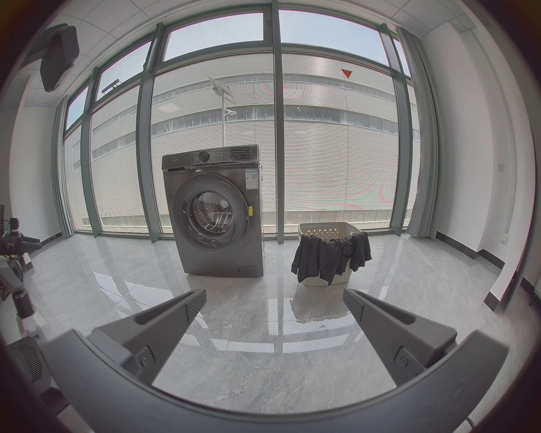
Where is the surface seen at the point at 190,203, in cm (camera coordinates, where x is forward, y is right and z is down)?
(79.8, -47.4, -7.5)

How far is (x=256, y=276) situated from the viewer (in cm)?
94.4

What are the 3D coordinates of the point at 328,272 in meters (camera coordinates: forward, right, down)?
(0.750, 0.315, 0.308)

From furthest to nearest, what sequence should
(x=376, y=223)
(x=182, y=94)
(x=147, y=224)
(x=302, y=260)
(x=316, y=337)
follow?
(x=376, y=223), (x=147, y=224), (x=182, y=94), (x=302, y=260), (x=316, y=337)

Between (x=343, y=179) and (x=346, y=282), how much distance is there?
1027 millimetres

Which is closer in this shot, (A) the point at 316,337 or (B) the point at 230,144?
(A) the point at 316,337

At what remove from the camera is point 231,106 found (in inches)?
46.24

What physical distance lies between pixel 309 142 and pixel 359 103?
75.0 cm

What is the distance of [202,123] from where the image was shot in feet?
4.011

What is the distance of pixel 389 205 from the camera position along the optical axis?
1.509 meters

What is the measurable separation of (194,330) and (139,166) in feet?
5.283

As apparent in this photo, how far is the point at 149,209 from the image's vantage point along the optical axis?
1.361 metres

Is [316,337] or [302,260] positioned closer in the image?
[316,337]

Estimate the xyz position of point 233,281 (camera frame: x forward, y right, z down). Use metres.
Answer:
(0.919, -0.252, 0.437)

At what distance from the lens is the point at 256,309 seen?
704 mm

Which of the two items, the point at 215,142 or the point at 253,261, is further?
the point at 215,142

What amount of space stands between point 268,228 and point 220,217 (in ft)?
2.424

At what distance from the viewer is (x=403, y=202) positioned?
1351 mm

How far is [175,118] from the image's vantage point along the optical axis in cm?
118.8

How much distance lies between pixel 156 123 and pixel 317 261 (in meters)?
2.023

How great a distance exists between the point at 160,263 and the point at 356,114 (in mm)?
2365

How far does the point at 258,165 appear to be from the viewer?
742 mm

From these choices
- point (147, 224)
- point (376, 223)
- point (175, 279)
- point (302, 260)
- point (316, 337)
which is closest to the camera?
point (316, 337)
